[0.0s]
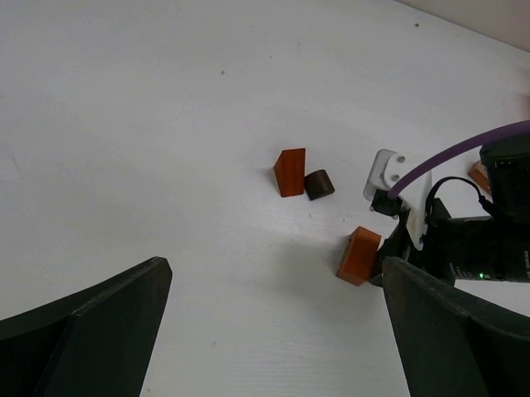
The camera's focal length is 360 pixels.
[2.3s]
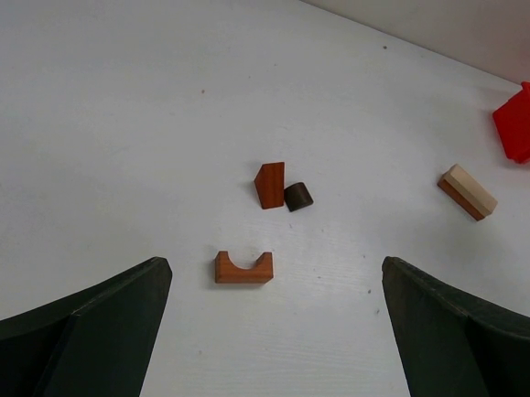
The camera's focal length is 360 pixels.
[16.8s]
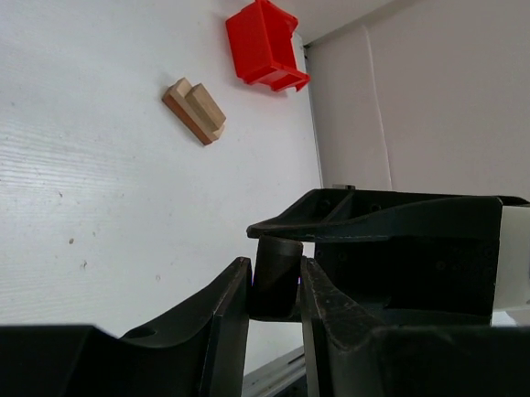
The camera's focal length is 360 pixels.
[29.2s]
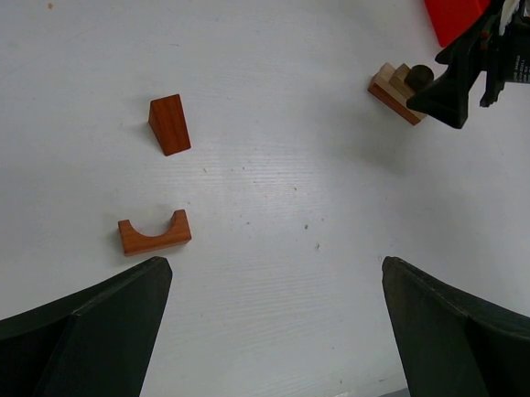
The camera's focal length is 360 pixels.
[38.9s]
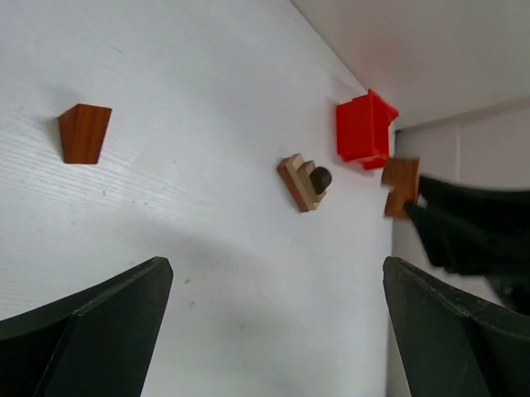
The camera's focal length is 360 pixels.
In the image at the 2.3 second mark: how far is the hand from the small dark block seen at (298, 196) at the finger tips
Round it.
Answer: About 30 cm straight-line.
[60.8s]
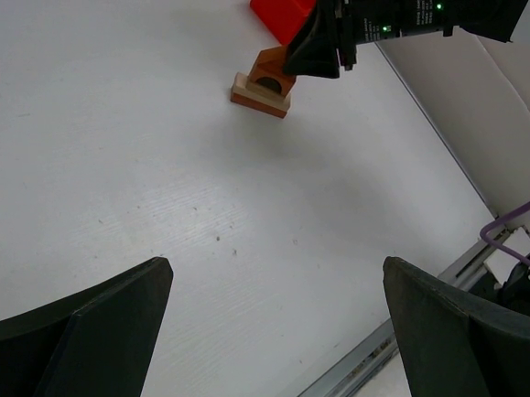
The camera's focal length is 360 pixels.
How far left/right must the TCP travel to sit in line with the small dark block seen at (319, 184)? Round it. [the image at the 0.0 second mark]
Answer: Roughly 4 cm right for the small dark block seen at (319, 184).
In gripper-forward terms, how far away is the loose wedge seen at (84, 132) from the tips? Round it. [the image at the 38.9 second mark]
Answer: It's 17 cm.
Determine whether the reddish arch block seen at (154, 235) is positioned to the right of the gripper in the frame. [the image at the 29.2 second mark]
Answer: Nope.
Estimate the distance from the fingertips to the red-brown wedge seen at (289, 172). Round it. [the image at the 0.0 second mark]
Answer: About 27 cm straight-line.
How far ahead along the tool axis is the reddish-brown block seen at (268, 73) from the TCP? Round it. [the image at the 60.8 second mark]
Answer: The reddish-brown block seen at (268, 73): 40 cm.
